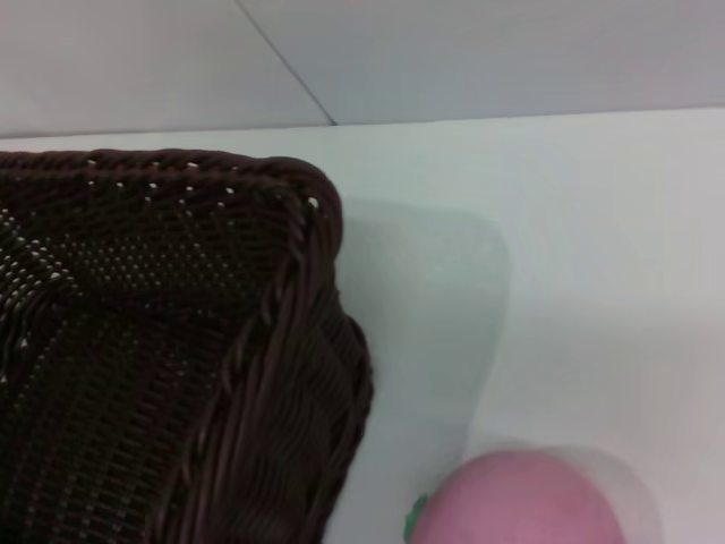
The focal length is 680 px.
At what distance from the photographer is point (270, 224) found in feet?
0.841

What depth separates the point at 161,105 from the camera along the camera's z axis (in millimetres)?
437

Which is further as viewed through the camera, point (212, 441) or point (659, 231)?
point (659, 231)

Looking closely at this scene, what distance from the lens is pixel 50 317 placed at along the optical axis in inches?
15.54

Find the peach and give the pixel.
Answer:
(526, 503)

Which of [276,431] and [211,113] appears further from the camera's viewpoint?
[211,113]

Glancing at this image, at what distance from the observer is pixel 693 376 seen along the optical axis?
0.754 feet

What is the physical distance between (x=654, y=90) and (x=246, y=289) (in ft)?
0.627

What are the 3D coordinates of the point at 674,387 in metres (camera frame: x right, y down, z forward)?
(0.102, 0.038, 0.231)

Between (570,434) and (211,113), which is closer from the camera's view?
(570,434)

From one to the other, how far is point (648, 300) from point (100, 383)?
267 mm

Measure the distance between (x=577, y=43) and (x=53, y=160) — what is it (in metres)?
0.234

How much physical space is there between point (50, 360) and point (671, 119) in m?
0.337

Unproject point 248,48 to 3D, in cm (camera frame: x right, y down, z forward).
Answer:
(-6.1, -11.2, 34.4)

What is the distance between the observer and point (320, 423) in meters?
0.244

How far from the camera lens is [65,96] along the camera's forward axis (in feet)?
1.548

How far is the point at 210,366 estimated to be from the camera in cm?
33.0

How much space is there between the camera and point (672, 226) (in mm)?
261
